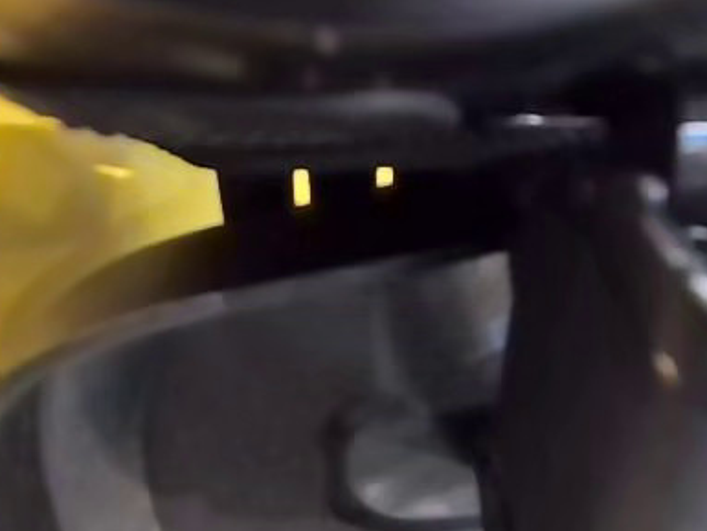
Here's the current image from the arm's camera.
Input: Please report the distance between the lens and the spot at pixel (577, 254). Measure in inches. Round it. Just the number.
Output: 2
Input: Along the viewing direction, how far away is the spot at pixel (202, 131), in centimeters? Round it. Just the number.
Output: 6
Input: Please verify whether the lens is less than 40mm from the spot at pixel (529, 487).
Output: no
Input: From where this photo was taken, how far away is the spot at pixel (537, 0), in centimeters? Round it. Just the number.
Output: 5
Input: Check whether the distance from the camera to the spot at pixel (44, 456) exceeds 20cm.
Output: no
